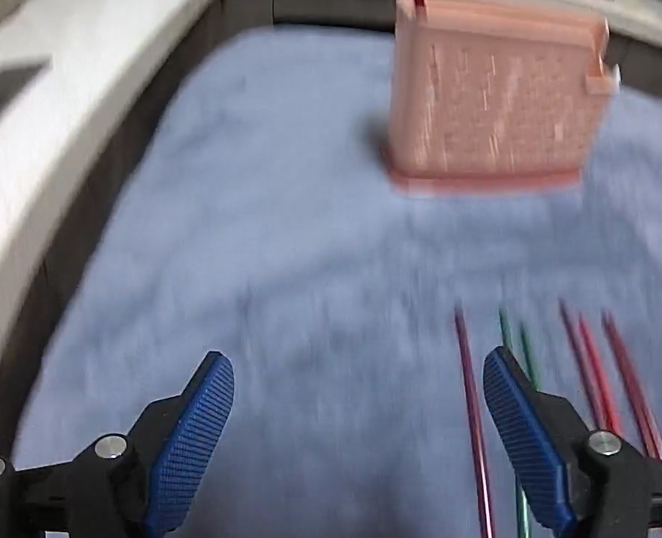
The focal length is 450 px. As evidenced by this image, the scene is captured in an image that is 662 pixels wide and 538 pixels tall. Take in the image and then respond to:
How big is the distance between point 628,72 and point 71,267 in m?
1.026

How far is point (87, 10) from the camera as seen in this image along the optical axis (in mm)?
488

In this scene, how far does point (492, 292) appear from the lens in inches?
11.51

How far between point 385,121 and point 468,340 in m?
0.236

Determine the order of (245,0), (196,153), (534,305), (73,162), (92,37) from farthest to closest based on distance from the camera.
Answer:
(245,0) > (92,37) > (196,153) > (73,162) > (534,305)

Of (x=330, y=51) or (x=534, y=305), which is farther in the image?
(x=330, y=51)

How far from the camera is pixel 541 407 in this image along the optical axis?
0.084 meters

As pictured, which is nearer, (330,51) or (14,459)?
(14,459)

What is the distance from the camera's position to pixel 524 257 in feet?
1.022

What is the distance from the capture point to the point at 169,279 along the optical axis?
0.961 feet

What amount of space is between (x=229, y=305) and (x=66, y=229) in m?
0.167

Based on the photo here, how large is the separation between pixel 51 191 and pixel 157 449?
0.979 feet

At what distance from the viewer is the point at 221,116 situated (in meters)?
0.412

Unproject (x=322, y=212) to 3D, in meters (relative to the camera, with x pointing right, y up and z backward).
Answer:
(-0.007, 0.042, -0.335)

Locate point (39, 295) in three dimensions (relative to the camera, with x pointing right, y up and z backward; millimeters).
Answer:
(-218, -24, -287)

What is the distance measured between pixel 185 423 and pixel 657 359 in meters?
0.313

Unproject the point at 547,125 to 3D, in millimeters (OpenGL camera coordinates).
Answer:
(169, 111, -311)

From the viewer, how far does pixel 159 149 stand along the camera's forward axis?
38.8cm

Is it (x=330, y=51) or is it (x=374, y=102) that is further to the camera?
(x=330, y=51)

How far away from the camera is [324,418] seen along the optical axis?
0.238 meters

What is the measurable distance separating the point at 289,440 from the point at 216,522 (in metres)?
0.061

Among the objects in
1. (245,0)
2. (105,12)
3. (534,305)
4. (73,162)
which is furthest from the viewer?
(245,0)

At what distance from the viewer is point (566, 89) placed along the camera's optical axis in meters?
0.284
